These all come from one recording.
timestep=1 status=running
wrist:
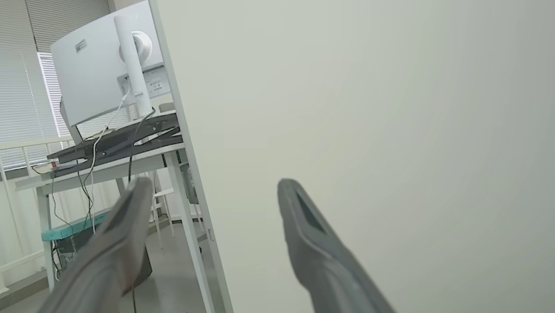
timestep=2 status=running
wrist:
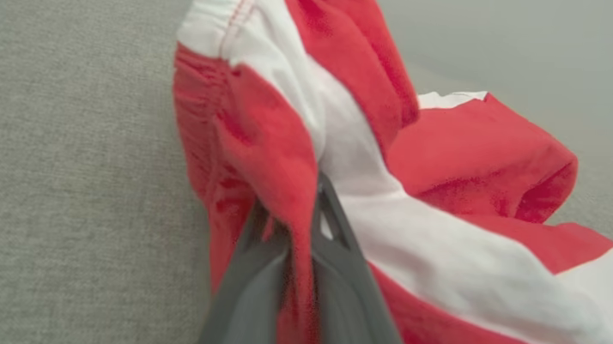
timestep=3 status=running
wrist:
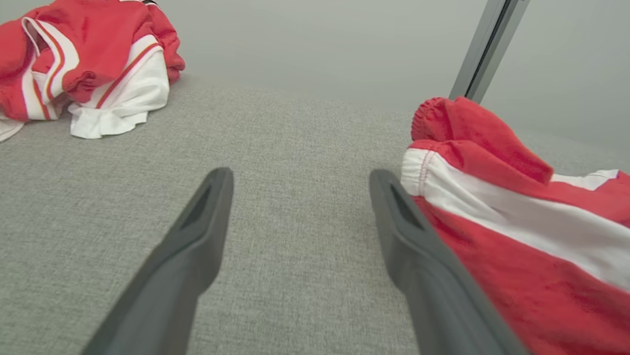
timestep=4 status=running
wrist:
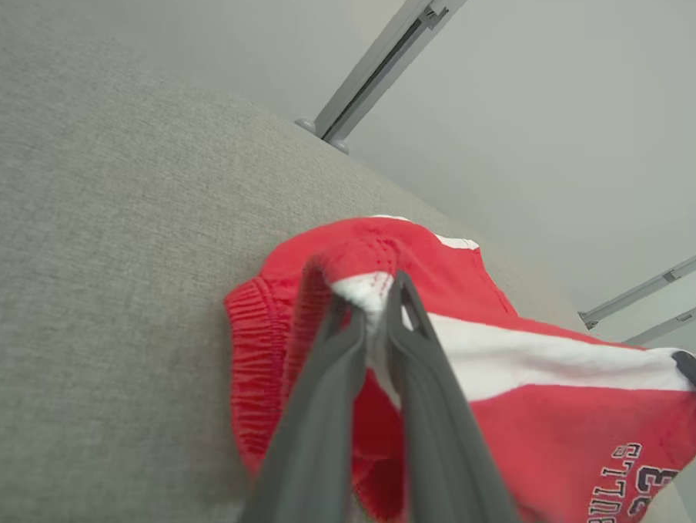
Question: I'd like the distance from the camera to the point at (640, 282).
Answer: That's 110.1 centimeters.

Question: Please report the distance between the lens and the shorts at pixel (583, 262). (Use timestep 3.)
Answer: 15.0 centimeters, roughly.

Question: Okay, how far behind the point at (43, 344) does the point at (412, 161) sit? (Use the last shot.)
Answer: It's 58.3 centimeters farther away.

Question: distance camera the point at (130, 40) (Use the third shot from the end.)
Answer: It's roughly 22.7 centimeters from the lens.

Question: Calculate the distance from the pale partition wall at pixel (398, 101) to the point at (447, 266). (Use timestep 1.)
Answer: I'd say 33.8 centimeters.

